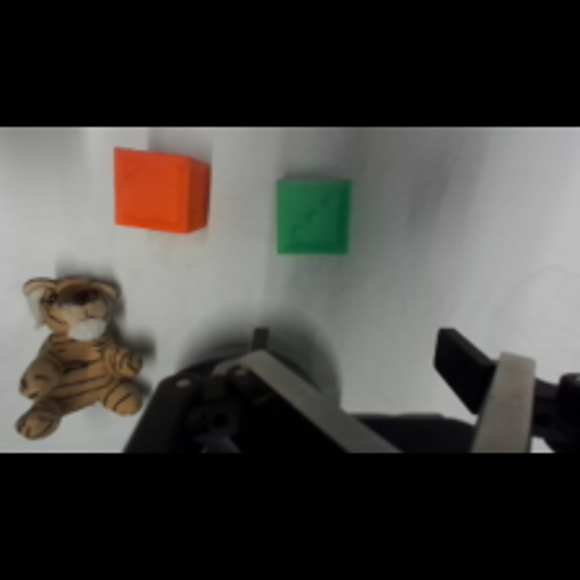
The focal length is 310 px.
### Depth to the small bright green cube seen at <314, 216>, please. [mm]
221 mm.

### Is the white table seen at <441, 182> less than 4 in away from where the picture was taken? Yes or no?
No.

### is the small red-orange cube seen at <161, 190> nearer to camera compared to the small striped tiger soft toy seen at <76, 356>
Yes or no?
Yes.

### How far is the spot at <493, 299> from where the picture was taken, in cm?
28.5 cm.

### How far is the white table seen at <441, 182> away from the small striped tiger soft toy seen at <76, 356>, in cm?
34.3 cm.

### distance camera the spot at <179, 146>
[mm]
258 mm.

